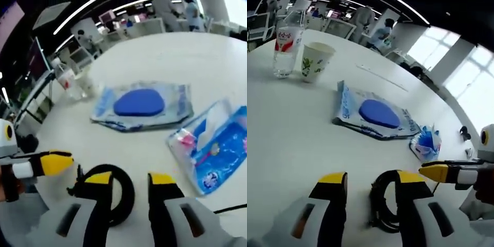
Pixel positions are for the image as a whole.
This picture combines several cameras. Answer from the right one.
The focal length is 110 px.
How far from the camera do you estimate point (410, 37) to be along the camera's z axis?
3586 mm

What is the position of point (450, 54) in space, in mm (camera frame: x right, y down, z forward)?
(2252, -1948, 2100)

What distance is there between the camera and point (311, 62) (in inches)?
6.99

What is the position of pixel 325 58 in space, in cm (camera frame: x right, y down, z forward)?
(-8.8, -12.9, 18.4)

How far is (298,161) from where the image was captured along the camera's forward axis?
0.118 m

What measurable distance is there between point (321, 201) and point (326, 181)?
27mm

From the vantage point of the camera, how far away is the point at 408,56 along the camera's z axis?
3.630 m

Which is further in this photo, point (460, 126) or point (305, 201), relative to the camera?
point (460, 126)

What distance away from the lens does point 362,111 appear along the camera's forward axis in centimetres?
23.1

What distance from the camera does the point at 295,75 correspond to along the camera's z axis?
205 mm

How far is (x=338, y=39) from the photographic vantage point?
24.59 inches

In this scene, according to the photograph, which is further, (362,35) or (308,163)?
(362,35)

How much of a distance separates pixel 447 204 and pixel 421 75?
291.2 cm

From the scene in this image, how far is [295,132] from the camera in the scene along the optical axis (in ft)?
0.454

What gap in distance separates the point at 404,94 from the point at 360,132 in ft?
1.158

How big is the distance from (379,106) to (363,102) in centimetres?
4.7

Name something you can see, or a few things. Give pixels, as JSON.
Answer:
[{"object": "white table", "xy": [261, 132]}]

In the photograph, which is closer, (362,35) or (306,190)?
(306,190)
